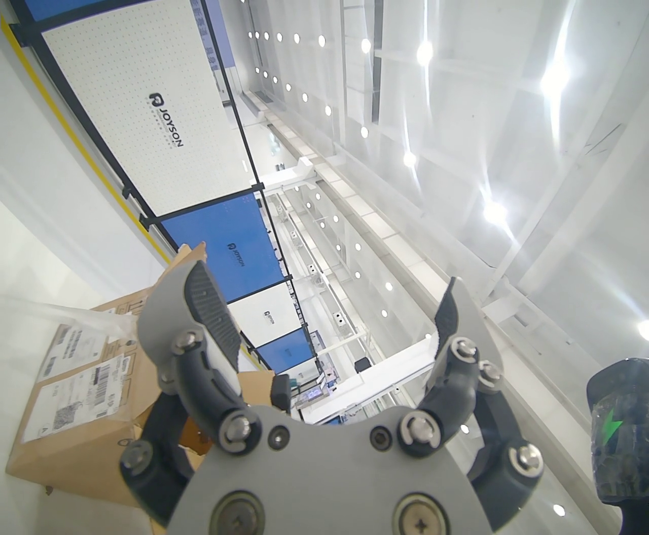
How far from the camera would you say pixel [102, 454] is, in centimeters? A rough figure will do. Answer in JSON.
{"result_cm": 24}
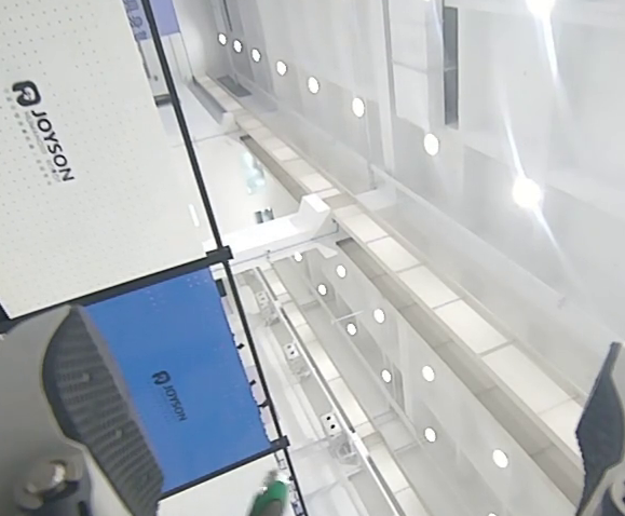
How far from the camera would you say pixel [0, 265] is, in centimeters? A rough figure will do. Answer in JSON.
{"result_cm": 235}
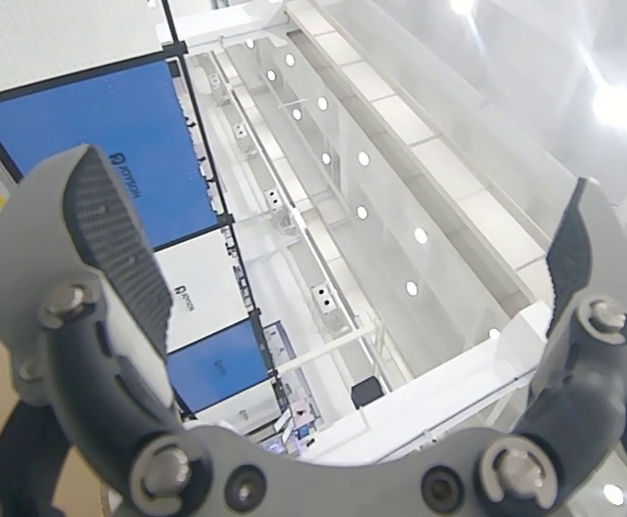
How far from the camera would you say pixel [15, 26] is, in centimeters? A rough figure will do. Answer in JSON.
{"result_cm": 204}
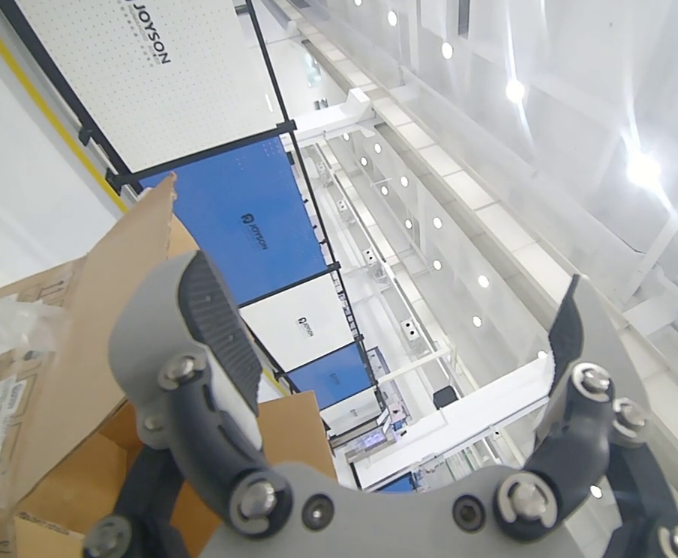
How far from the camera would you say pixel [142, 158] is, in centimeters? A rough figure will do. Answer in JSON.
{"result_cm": 233}
